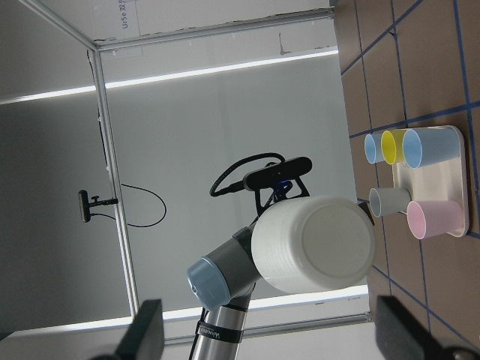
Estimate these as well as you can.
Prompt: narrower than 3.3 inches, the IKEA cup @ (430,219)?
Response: Yes

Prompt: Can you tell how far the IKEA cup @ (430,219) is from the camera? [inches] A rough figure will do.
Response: 26 inches

